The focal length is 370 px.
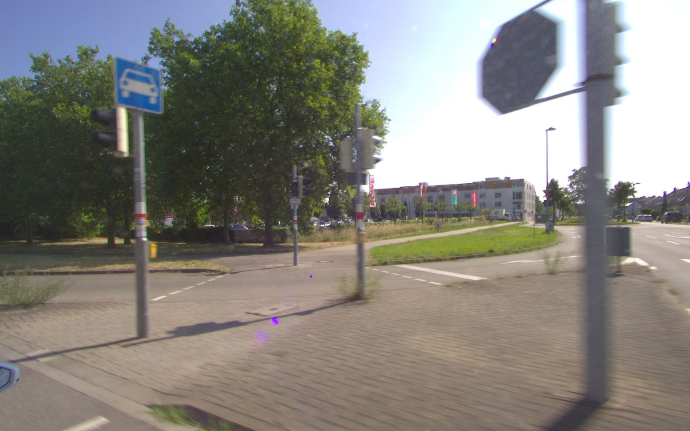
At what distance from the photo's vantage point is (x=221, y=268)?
12.6m

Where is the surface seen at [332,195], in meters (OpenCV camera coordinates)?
(-0.86, -1.26, 23.82)

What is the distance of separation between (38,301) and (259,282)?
462 cm

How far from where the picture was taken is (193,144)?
72.7 ft

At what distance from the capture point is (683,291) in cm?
764

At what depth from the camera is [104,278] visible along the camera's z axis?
10.7 metres

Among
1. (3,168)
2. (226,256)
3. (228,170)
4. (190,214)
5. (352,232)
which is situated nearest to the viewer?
(226,256)

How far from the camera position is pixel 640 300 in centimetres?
651

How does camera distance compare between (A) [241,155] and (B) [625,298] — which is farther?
(A) [241,155]

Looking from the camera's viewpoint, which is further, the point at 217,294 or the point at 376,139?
the point at 217,294

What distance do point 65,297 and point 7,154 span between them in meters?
25.3

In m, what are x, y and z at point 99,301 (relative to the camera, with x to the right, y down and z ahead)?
(-4.67, 1.58, 6.93)

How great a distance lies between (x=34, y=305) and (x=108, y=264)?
284 inches

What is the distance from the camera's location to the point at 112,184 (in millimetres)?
26697

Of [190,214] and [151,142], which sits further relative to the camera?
[190,214]

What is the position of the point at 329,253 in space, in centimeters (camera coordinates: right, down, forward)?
(-75, 182, 1806)

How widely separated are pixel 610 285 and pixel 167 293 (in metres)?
8.34

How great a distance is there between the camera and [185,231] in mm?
40401

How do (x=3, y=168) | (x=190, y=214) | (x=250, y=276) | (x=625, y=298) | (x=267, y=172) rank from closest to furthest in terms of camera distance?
(x=625, y=298) < (x=250, y=276) < (x=267, y=172) < (x=3, y=168) < (x=190, y=214)

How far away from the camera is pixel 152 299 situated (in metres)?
7.44

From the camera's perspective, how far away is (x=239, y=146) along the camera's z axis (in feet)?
65.7

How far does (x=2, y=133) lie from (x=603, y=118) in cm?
3664

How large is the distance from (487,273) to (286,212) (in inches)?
529
